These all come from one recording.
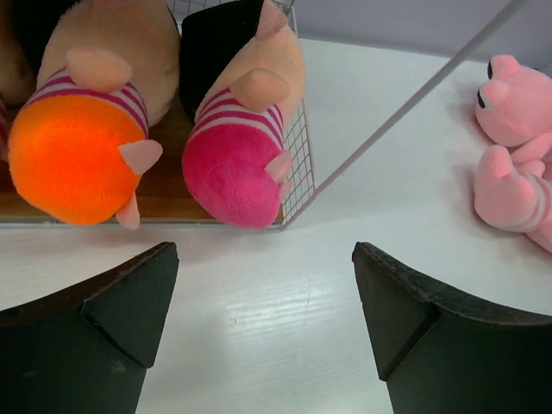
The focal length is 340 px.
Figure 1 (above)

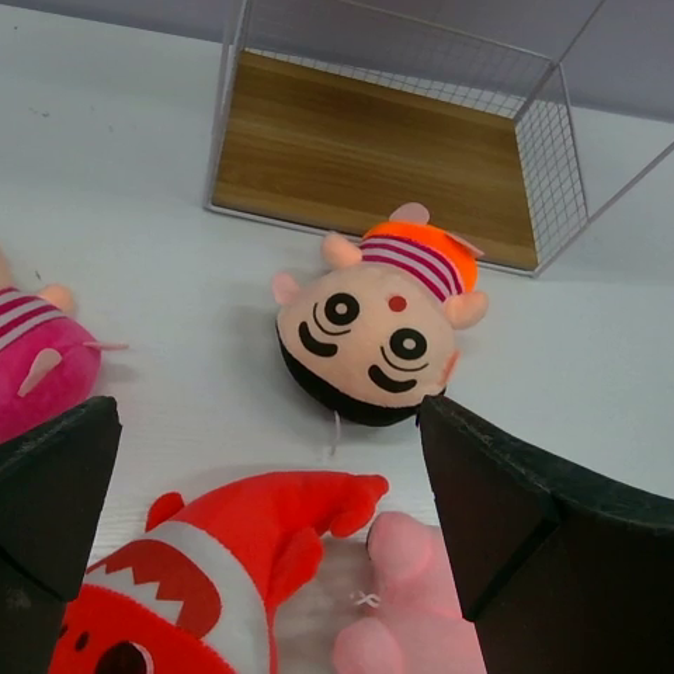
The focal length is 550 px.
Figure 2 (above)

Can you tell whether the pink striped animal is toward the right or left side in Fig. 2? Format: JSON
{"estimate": "left"}
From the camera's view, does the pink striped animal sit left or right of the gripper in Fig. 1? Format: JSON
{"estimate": "right"}
